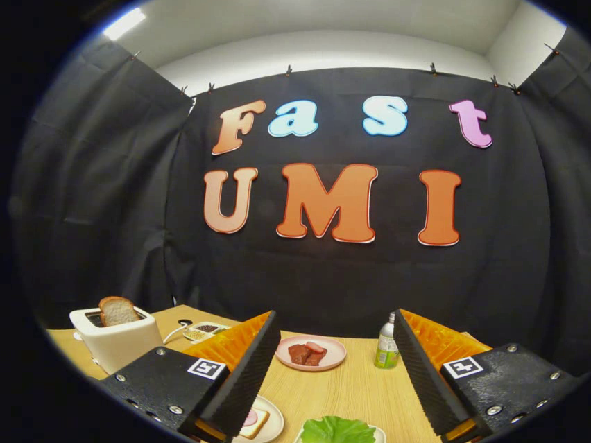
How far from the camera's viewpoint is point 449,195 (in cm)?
67.5

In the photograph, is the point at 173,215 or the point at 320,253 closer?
the point at 320,253

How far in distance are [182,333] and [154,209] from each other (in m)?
0.798

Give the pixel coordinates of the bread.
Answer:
[255,427]

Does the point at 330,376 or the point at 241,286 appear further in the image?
the point at 241,286

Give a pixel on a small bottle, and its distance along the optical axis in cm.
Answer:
(386, 342), 43.1 cm

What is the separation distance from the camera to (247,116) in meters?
1.035

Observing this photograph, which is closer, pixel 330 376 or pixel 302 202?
pixel 330 376

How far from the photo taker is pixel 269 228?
0.914m

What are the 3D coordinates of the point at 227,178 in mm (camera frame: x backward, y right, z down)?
(-1024, -328, -227)

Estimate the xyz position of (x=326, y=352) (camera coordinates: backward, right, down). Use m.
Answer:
(-0.551, 0.069, 0.433)

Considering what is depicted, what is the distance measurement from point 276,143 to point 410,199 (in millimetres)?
620

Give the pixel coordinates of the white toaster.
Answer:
(114, 340)

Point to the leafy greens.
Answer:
[336,437]

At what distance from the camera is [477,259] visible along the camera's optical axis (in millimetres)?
619

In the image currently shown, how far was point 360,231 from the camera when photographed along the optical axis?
77.6 cm

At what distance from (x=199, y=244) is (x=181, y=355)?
3.575ft

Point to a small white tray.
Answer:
(380,440)

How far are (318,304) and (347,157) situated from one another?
659 mm

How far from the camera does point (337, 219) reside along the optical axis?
813 millimetres

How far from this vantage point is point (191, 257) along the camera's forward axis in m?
1.106

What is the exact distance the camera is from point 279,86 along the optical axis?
1001 millimetres
